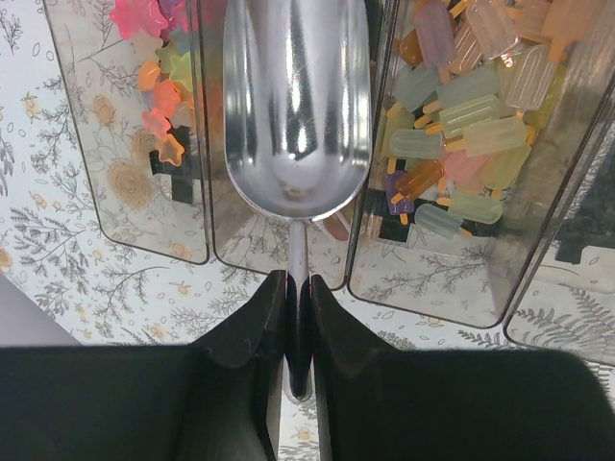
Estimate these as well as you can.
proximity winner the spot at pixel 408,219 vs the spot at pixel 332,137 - The spot at pixel 332,137
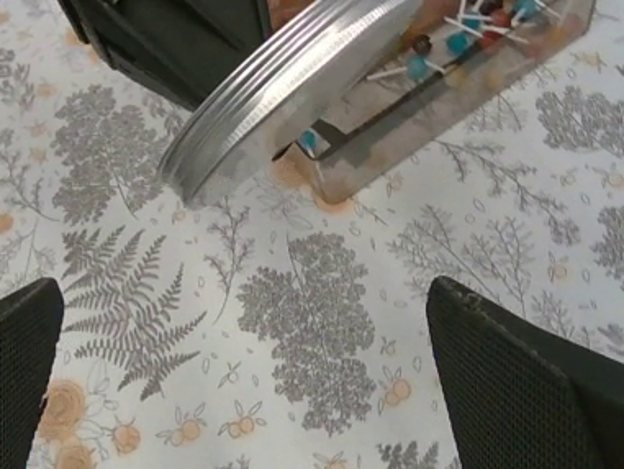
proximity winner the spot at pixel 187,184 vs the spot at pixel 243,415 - The spot at pixel 187,184
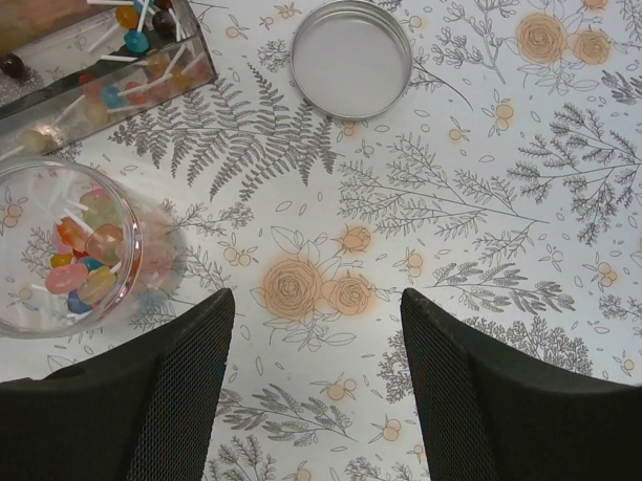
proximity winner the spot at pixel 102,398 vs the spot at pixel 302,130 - The spot at pixel 102,398
